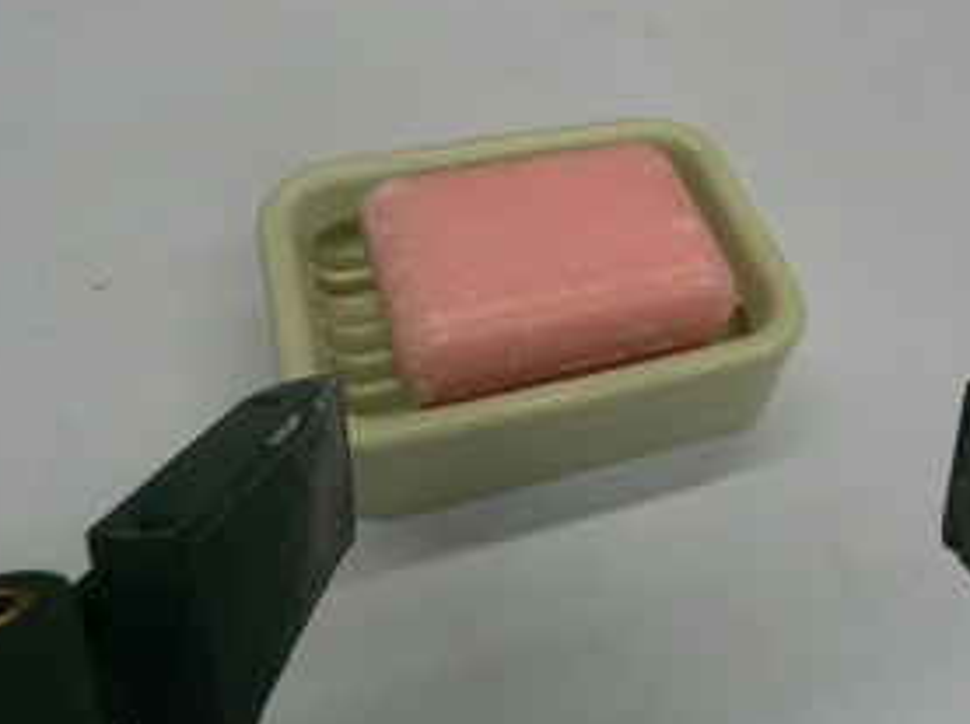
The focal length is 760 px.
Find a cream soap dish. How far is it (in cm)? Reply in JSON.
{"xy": [744, 382], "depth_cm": 17.9}
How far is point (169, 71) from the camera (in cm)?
25.0
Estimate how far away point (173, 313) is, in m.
0.20
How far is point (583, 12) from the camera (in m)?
0.29
